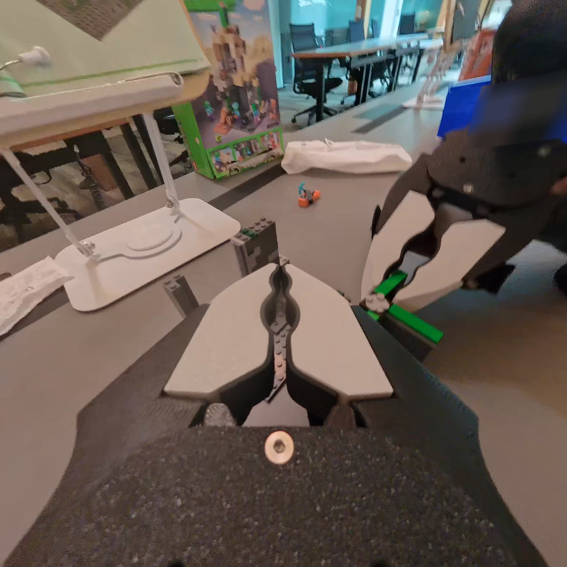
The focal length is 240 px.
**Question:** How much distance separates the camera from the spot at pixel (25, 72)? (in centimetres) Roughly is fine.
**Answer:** 19

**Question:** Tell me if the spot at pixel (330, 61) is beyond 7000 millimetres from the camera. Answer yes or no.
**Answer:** no

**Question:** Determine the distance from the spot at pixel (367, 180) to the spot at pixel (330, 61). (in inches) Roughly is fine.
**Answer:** 138

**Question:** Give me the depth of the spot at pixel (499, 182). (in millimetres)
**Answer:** 153

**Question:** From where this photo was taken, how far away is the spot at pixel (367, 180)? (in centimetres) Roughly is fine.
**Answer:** 44

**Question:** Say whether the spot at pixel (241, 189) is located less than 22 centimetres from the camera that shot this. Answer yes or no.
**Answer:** no

